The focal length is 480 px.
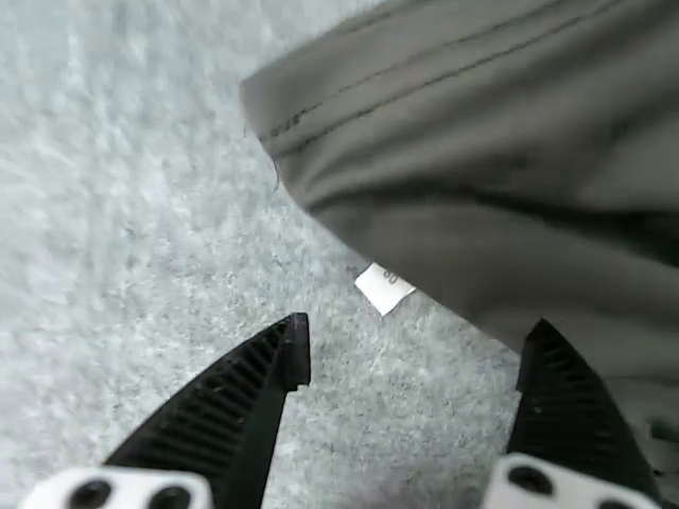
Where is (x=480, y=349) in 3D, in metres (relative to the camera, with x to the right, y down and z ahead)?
(0.049, 0.032, 0.155)

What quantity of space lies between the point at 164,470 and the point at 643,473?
76mm

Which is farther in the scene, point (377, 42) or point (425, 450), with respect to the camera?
point (425, 450)

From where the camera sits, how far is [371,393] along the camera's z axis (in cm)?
16.1

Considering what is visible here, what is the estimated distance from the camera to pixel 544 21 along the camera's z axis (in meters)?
0.12

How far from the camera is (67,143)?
134 mm

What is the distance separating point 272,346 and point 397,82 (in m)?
0.07

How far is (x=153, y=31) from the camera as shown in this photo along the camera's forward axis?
12.4 centimetres

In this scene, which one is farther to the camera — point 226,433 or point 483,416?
point 483,416

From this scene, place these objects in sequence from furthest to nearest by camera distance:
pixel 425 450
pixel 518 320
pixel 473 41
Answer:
pixel 425 450 > pixel 518 320 > pixel 473 41

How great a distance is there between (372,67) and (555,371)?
0.08 m

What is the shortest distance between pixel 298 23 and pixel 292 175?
0.04 metres

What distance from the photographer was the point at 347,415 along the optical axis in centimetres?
16.3

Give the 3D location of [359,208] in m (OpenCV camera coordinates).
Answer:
(0.009, -0.011, 0.132)

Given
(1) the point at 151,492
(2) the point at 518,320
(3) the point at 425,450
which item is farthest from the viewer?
(3) the point at 425,450

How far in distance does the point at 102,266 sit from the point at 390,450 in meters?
0.11

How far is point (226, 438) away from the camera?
0.09 metres

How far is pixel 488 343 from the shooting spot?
155 millimetres

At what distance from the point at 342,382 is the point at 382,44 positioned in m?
0.10

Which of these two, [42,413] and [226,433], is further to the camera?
[42,413]

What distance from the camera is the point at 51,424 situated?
0.17m

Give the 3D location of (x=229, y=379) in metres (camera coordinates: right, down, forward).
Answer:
(-0.021, 0.028, 0.103)

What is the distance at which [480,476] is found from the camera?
17.3cm
